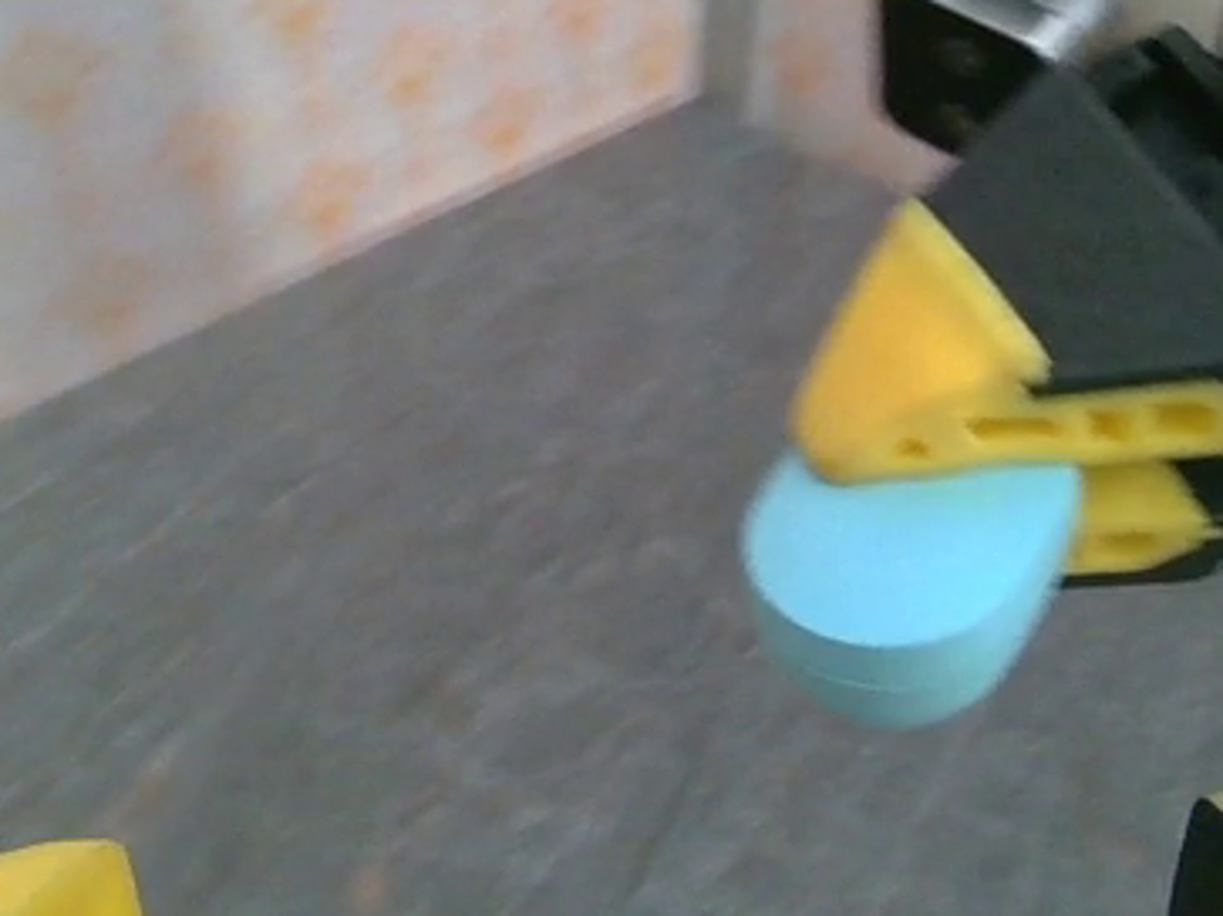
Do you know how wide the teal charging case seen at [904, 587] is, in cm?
Just about 4.4 centimeters.
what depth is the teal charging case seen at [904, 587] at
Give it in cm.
Looks like 18.0 centimeters.
